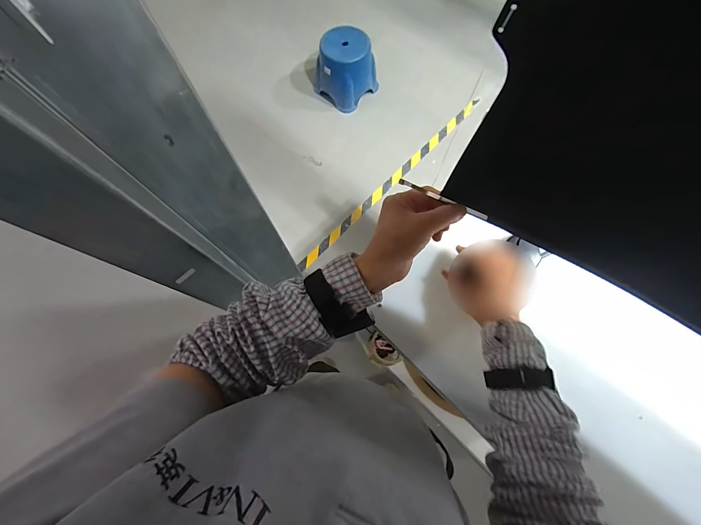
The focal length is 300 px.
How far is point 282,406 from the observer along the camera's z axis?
254 mm

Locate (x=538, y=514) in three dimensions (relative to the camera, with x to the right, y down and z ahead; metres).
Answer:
(0.172, 0.230, 0.275)

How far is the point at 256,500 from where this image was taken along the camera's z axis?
6.85 inches

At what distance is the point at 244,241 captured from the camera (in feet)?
2.055

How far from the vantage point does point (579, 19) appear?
526 mm

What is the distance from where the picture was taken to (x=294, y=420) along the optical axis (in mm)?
243

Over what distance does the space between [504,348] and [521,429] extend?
0.085 metres

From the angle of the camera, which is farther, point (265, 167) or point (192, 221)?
point (265, 167)

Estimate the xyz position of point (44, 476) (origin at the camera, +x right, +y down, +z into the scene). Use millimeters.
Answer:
(-165, 116, 162)

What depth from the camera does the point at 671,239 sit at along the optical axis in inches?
15.94

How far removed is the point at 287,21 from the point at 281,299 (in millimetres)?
2548

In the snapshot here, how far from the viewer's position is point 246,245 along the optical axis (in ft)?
2.135

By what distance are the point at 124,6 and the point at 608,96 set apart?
2.228 feet

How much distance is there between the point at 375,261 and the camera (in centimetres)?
28.8

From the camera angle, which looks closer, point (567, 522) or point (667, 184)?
point (567, 522)

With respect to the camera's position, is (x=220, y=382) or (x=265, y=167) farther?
(x=265, y=167)

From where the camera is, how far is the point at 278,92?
1625mm

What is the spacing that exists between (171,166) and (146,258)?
0.131m

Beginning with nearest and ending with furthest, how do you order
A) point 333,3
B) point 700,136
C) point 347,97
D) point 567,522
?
point 567,522 → point 700,136 → point 347,97 → point 333,3

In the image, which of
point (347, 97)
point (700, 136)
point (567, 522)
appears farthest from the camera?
point (347, 97)

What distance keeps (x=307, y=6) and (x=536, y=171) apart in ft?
7.654

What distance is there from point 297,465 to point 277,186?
141.5 centimetres

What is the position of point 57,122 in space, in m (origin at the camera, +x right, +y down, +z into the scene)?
(-0.251, -0.120, 0.258)
